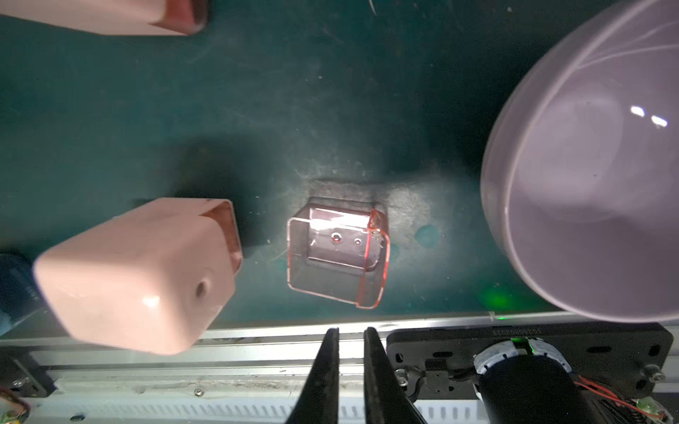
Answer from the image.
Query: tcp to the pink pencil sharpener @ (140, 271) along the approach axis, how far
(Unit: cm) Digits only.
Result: 2.0
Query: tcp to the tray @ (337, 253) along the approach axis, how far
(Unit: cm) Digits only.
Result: 8.4
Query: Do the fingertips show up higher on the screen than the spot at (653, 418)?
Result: Yes
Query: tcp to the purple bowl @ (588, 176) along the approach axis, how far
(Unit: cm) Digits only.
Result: 6.5
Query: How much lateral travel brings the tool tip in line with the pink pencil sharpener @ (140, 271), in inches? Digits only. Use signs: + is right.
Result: -3.6
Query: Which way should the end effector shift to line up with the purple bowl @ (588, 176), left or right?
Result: right
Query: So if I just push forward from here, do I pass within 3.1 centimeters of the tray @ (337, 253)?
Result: Yes
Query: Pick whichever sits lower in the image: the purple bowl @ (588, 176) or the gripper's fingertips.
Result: The gripper's fingertips
